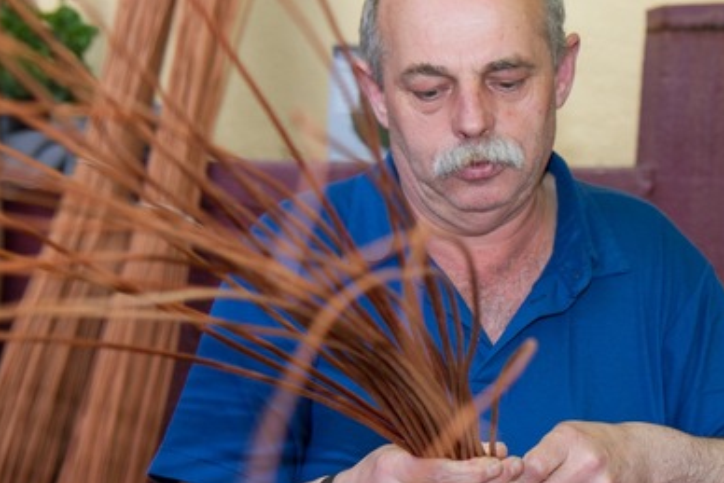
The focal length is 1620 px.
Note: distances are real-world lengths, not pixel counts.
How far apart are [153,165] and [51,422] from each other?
432 mm

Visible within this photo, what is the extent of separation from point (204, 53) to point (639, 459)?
1.38 meters

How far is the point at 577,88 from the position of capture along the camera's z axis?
9.68 ft

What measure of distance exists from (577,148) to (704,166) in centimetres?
53

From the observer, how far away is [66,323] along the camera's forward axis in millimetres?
2497

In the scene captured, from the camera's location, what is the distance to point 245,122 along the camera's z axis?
3.26 metres

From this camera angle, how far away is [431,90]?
1483mm

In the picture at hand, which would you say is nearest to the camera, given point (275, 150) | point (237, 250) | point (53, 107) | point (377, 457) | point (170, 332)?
point (53, 107)

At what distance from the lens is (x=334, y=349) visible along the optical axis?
120cm

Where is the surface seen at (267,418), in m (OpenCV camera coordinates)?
(-0.09, 0.16, 1.48)

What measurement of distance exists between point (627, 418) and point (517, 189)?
0.80 feet

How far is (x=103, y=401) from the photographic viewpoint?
98.1 inches

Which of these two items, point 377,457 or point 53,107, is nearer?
point 53,107

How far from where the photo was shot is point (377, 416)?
45.6 inches

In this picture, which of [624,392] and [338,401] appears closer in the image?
[338,401]

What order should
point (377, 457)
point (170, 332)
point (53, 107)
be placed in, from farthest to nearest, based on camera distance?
point (170, 332)
point (377, 457)
point (53, 107)

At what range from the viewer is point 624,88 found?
2.95 meters

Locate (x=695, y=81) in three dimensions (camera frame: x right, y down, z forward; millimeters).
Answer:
(504, -243, 2438)

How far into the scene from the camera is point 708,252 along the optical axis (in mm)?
2442

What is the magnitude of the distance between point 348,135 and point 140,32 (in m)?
0.41

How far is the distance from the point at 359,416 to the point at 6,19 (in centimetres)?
212

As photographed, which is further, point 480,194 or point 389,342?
point 480,194

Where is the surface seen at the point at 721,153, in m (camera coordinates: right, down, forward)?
(0.54, -0.13, 2.43)
